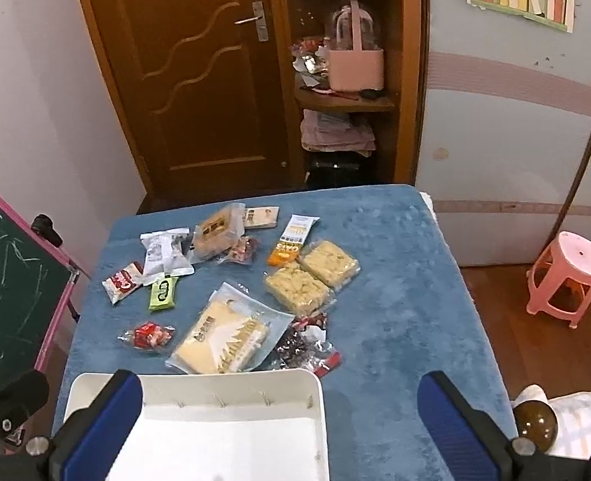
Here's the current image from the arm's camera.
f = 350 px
> What's the distance to the spot at pixel [222, 96] from the camera position?
A. 152.0 centimetres B. 298.0 centimetres
A.
> Check: the spot at pixel [274, 145] nearer than 380 centimetres to camera?
A. No B. Yes
B.
> Which is the far one, the spot at pixel [113, 87] or the spot at pixel [295, 305]?
A. the spot at pixel [113, 87] B. the spot at pixel [295, 305]
A.
> Report the depth value at the spot at pixel [406, 155].
A. 289.3 centimetres B. 170.6 centimetres C. 490.6 centimetres D. 100.6 centimetres
D.
